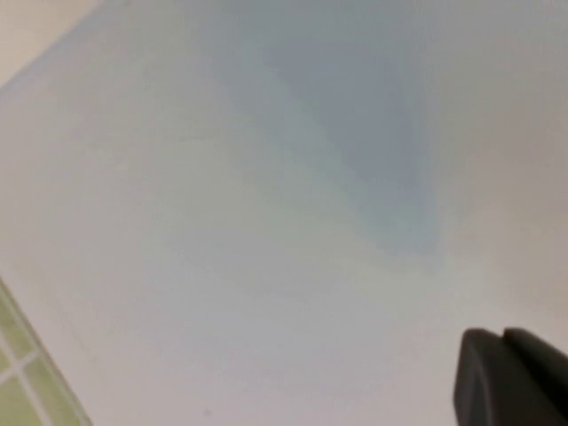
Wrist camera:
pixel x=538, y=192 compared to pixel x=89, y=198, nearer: Pixel x=538, y=192.
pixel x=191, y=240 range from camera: 17.7 cm.
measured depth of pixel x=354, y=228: 16.5 cm.
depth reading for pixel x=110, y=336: 18.1 cm.
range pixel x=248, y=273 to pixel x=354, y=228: 3.7 cm.
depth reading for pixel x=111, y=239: 18.4 cm.
